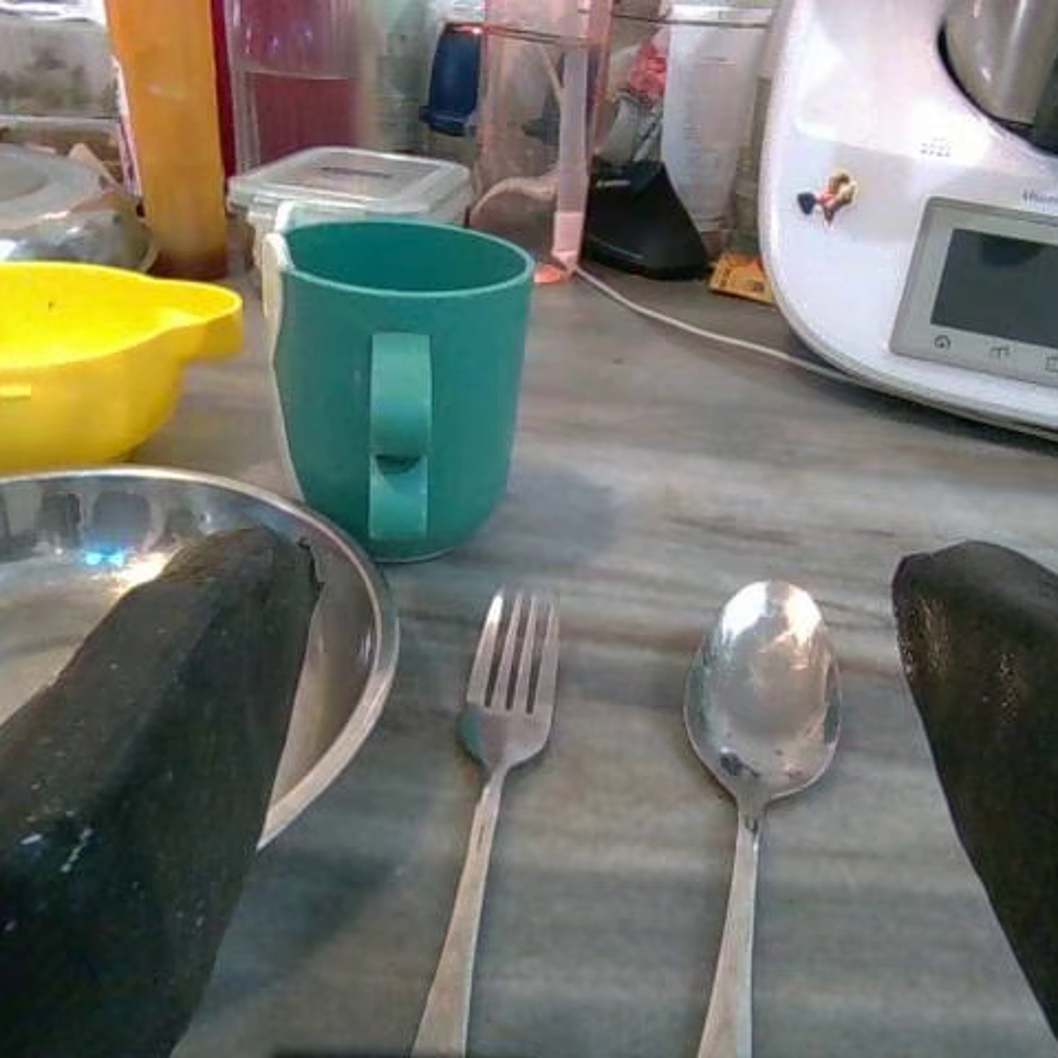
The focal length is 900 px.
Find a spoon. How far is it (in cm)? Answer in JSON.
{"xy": [761, 682], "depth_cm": 23.4}
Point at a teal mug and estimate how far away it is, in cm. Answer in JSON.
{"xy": [400, 318], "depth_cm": 23.6}
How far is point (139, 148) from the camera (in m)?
0.480
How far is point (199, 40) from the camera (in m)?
0.465
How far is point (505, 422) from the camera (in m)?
0.279
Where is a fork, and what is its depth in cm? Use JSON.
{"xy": [508, 715], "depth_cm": 23.5}
